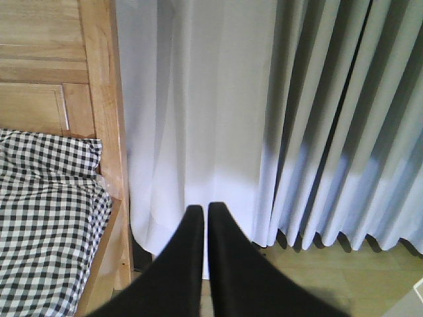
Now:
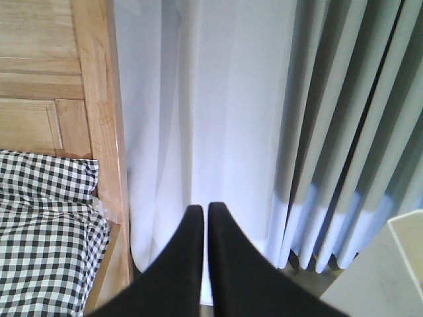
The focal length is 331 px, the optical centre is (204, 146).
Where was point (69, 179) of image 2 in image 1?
[75, 156]
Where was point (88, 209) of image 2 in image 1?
[92, 182]
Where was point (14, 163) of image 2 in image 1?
[25, 141]
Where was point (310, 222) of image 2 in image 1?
[296, 202]
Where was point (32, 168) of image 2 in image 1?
[42, 145]
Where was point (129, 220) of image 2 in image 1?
[129, 197]
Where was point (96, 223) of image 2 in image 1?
[100, 195]
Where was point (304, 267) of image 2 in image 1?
[291, 245]
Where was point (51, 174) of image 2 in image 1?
[59, 151]
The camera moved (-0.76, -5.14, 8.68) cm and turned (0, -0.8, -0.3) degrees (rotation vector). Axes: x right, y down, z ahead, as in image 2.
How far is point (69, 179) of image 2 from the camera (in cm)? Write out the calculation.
Match in image 1: (75, 156)
Lens distortion: small
Corrected for the turn = (75, 156) rotated by (0, 0.8, 0.3) degrees = (80, 155)
Parallax in y = 155 − 179 = -24 px
Pixels from centre = 155 − 146 = 9 px
Depth = (focal length × move down − pixels from centre × move ahead) ÷ parallax = (331 × (-5.14) − 9 × 8.68) ÷ (-24) = (-1701.34 − 78.12) ÷ (-24) = -1779.46 ÷ (-24) = 74.1 cm
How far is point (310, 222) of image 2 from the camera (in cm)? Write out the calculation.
Match in image 1: (296, 202)
Lens distortion: small
Corrected for the turn = (296, 202) rotated by (0, 0.8, 0.3) degrees = (301, 203)
Parallax in y = 203 − 222 = -19 px
Pixels from centre = 203 − 146 = 57 px
Depth = (focal length × move down − pixels from centre × move ahead) ÷ parallax = (331 × (-5.14) − 57 × 8.68) ÷ (-19) = (-1701.34 − 494.76) ÷ (-19) = -2196.1 ÷ (-19) = 115.6 cm
